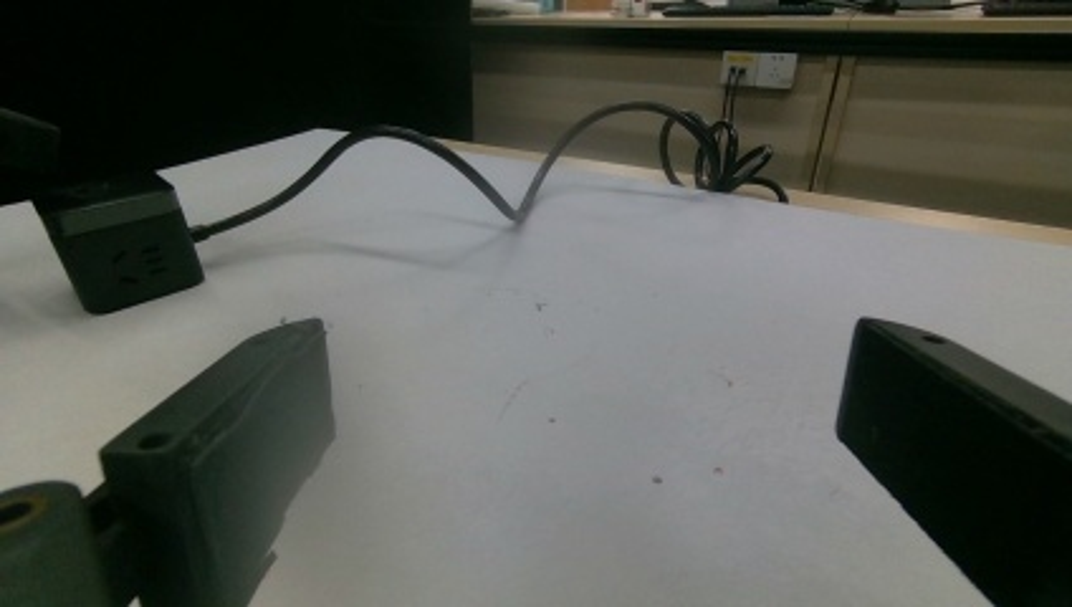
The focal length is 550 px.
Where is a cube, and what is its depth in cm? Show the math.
Position in the image: (120, 241)
Endpoints: (101, 183), (138, 302)
Size in pixels = √((138 − 101)² + (302 − 183)²) = 125 px
Physical size ≈ 6.4 cm
Distance = focal length × physical size / size in pixels = 550 × 6.4 / 125 = 28.2 cm
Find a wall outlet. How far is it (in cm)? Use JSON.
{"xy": [764, 67], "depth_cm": 133.2}
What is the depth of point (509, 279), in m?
0.31
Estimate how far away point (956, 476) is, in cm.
6.8
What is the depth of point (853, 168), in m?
1.34
